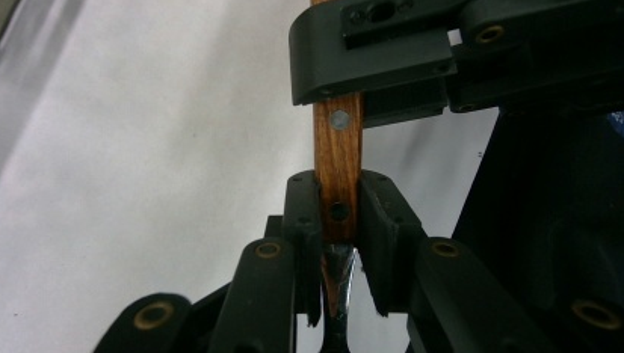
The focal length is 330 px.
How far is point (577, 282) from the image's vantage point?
0.18m

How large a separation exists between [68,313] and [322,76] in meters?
0.17

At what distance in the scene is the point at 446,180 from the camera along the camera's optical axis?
0.18 meters

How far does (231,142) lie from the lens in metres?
0.16

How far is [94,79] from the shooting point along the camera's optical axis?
15.5cm

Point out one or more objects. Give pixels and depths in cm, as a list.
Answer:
- fork [337,159]: 8.4 cm

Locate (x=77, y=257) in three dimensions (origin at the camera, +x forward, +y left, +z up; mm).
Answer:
(154, 111, -38)

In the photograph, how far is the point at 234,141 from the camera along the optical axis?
0.16 meters

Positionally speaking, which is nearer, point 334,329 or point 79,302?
point 334,329

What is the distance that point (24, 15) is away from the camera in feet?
0.49

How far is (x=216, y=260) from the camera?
162 mm

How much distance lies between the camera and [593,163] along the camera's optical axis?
7.03 inches

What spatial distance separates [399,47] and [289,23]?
119 mm

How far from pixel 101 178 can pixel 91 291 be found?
54 mm

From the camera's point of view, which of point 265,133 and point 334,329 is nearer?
point 334,329

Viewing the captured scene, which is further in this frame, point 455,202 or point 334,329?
point 455,202

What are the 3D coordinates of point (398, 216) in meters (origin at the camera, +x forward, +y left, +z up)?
(0.071, -0.019, -0.009)
